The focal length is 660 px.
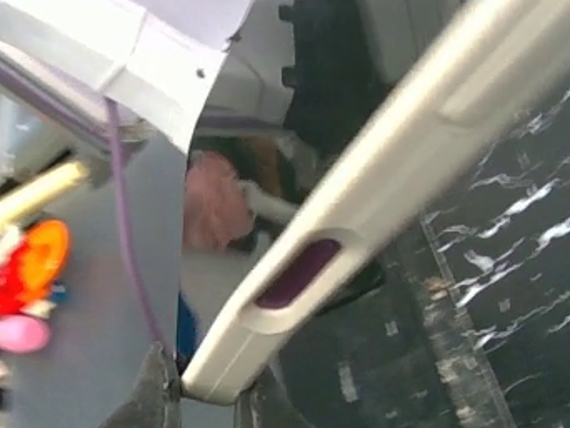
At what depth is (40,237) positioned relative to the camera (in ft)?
2.558

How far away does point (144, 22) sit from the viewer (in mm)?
427

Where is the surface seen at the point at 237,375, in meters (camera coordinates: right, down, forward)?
(-0.008, 0.028, 0.113)

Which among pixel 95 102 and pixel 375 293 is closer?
pixel 375 293

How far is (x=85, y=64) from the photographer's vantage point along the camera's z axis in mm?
414

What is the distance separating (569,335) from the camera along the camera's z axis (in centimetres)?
40.6

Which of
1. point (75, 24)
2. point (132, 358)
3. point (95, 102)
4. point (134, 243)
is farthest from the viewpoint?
point (95, 102)

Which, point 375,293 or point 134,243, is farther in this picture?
point 134,243

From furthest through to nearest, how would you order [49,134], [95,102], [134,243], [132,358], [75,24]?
[49,134]
[95,102]
[134,243]
[132,358]
[75,24]

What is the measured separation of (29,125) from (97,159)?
0.220 meters

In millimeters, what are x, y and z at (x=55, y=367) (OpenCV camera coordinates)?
(-261, 174, 711)

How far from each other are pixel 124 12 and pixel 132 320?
1.147ft

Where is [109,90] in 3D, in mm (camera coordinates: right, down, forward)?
(-117, -82, 435)

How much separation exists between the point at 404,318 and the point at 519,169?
133 mm

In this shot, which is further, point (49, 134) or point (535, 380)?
point (49, 134)

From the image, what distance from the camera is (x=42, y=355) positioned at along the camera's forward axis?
0.739 metres

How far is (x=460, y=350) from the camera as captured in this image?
445mm

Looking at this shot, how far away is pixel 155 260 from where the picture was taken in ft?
2.271

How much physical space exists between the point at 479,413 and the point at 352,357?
0.344 feet

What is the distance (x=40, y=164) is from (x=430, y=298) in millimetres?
690

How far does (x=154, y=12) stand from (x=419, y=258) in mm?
444

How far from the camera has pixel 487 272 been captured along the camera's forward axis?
1.504 ft

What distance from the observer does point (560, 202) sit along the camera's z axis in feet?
1.484
